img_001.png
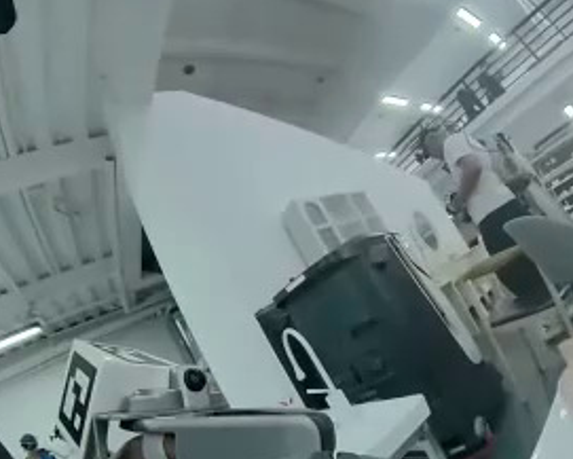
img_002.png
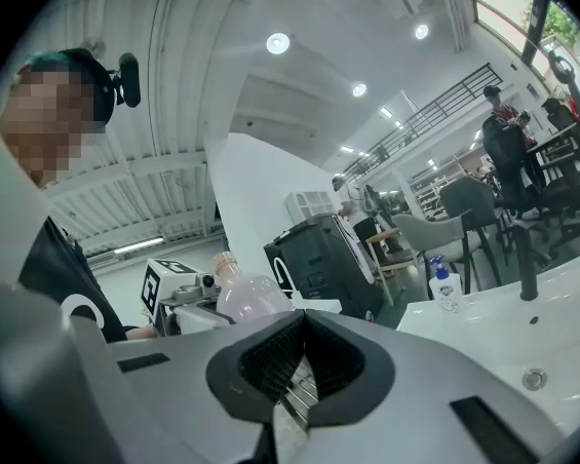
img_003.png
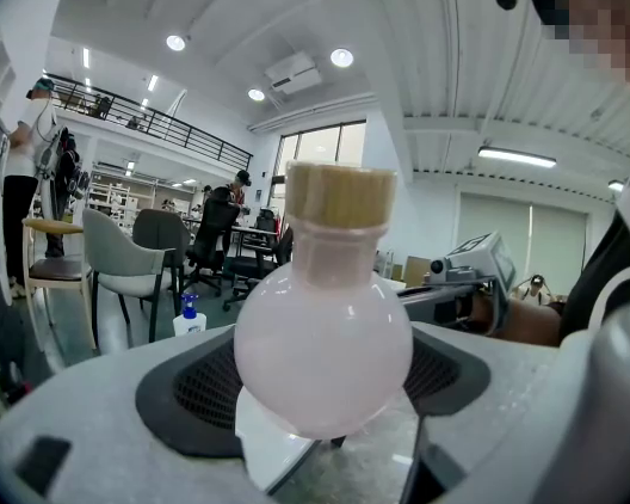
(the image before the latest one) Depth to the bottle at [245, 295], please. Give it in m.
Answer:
about 0.15 meters
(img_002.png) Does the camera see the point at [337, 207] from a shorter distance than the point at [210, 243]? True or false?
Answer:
true
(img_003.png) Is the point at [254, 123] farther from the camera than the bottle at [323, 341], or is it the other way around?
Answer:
the point at [254, 123]
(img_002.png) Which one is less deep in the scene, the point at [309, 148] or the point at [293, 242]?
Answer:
the point at [293, 242]
